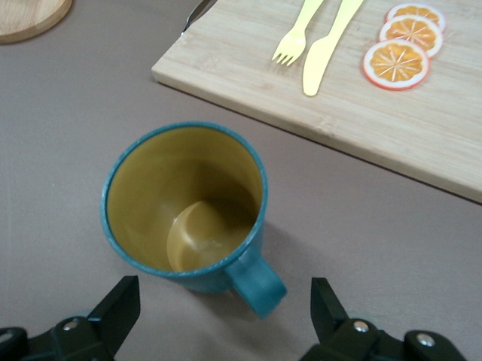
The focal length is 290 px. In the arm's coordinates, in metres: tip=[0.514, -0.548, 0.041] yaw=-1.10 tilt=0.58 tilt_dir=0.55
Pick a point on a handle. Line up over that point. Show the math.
Handle: pixel (256, 282)
Spot straight below the gripper: (225, 294)
Gap right in the image ~ 0.019 m
Gap up in the image ~ -0.001 m
Image right, in the arm's axes = (cos(yaw), sin(yaw)) = (cos(-1.10), sin(-1.10)) = (0.454, -0.891)
Image up, in the arm's axes = (-sin(yaw), cos(yaw)) = (0.891, 0.454)
Move = gap right * image right + gap up * image up = 0.019 * (0.454, -0.891) + (-0.001) * (0.891, 0.454) = (0.008, -0.017) m
New position = tip + move = (0.514, -0.548) + (0.008, -0.017) = (0.522, -0.565) m
Distance to move = sqrt(0.008**2 + (-0.017)**2) = 0.019 m
Already lined up (within 0.02 m)? 0.019 < 0.02, so yes
